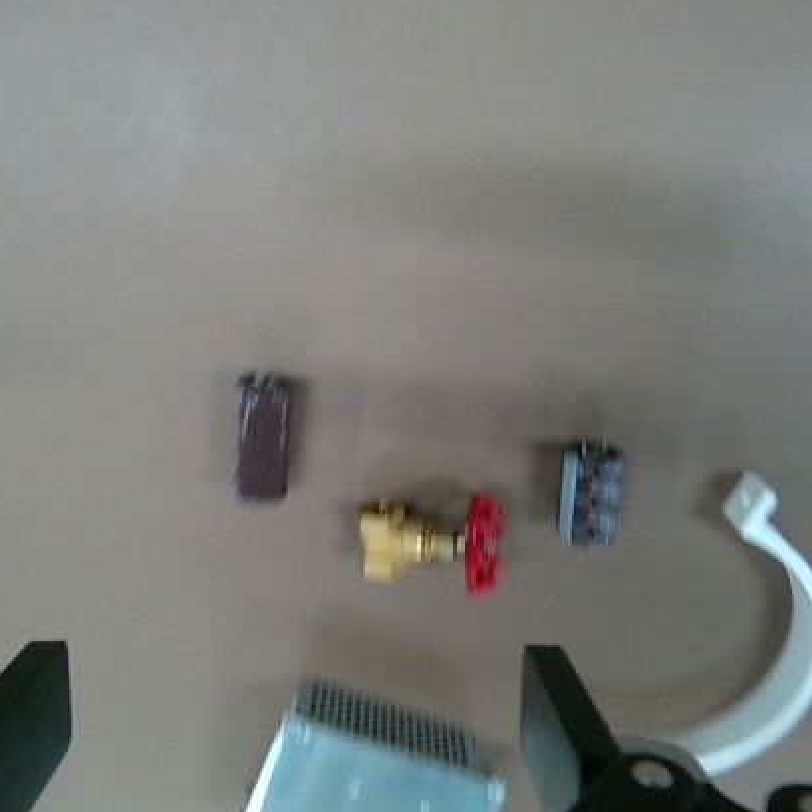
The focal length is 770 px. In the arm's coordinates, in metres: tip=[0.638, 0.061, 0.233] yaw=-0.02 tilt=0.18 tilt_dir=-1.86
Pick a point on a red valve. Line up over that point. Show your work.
Red valve: at (485, 507)
Going straight down, the gripper lands at: (344, 397)
Error right in the picture ≈ 0.070 m
Error up in the picture ≈ -0.051 m
Picture right, in the arm's axes = (cos(yaw), sin(yaw)) = (cos(-0.02), sin(-0.02)) = (1.000, -0.020)
Picture up, in the arm's axes = (-sin(yaw), cos(yaw)) = (0.020, 1.000)
Move = error right · picture right + error up · picture up = 0.070 · (1.000, -0.020) + (-0.051) · (0.020, 1.000) = (0.069, -0.052) m
Target = tip + move = (0.638, 0.061) + (0.069, -0.052) = (0.707, 0.009) m
Distance to move = √(0.069² + (-0.052)²) = 0.086 m
Already lined up (within 0.02 m)? 0.086 ≥ 0.02, so no
